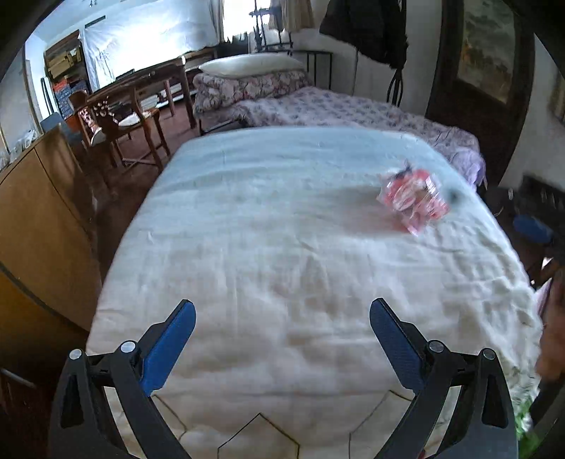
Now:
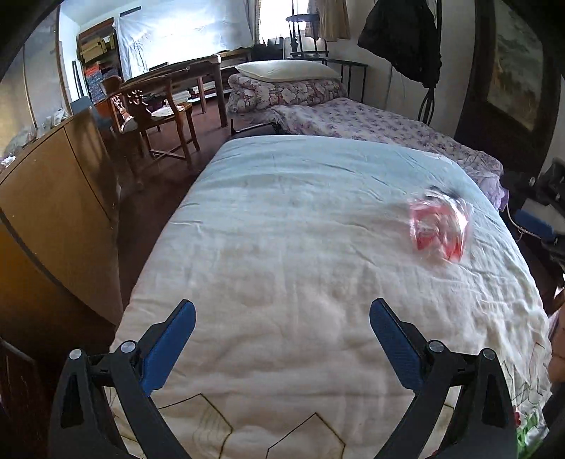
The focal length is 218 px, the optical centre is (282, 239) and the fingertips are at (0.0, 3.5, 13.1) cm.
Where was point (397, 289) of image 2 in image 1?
[346, 278]
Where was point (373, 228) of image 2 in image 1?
[322, 215]
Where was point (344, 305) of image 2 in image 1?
[286, 299]
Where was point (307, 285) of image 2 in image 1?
[247, 281]
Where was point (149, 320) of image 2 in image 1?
[112, 327]
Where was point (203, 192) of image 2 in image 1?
[158, 197]
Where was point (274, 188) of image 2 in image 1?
[222, 186]
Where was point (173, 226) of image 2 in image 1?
[130, 235]
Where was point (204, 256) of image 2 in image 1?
[155, 262]
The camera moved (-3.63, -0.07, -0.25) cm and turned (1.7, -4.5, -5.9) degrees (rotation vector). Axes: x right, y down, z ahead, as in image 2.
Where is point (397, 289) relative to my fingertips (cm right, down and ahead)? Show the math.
In image 1: (346, 278)
Lens distortion: too large to triangulate
Depth ≈ 15.8 cm
Right of the camera ≈ 9.4 cm
Down from the camera ≈ 4.1 cm
From the fingertips = (right, down, depth) - fingertips = (9.4, 4.1, 15.8) - (0.0, 3.5, 13.1) = (9.4, 0.6, 2.7) cm
Is that point where the fingertips would close? no
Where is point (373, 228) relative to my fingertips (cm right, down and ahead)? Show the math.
In image 1: (322, 215)
Lens distortion: too large to triangulate
Depth ≈ 20.6 cm
Right of the camera ≈ 9.1 cm
Down from the camera ≈ -1.1 cm
From the fingertips = (right, down, depth) - fingertips = (9.1, -1.1, 20.6) - (0.0, 3.5, 13.1) = (9.1, -4.6, 7.5) cm
Is that point where the fingertips would close? no
